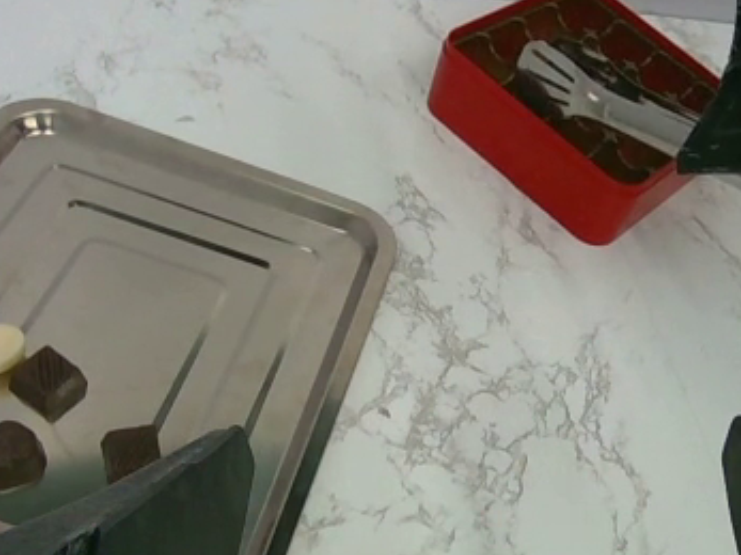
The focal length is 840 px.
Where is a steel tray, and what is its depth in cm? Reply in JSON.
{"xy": [208, 284], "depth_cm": 49.1}
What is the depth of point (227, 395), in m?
0.455
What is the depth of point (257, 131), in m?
0.572
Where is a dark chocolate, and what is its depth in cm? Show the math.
Pixel: (127, 447)
Opposite edges: (103, 457), (160, 448)
Size in the image = √((160 - 103)² + (457 - 448)²) = 58 px
Real size ≈ 2.7 cm
Depth = focal length · real size / size in the image = 840 · 2.7 / 58 = 39.1 cm
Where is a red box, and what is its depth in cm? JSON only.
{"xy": [592, 178], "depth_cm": 56.0}
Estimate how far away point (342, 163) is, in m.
0.578
